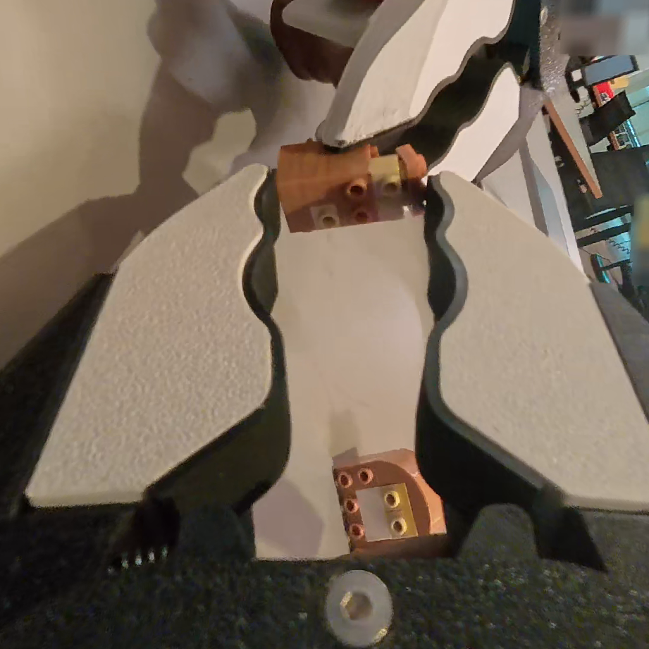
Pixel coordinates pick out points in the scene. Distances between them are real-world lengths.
the spot at [547, 418] to the spot at [631, 405] straight line:
1 centimeter
Distance (the spot at [90, 271], the spot at [577, 270]):
12 centimeters
the spot at [337, 102] camera range:
13 centimeters
farthest of the spot at [90, 271] and the spot at [577, 270]:
The spot at [90, 271]
3D distance between the spot at [337, 102] and the spot at [385, 32]:
2 centimeters
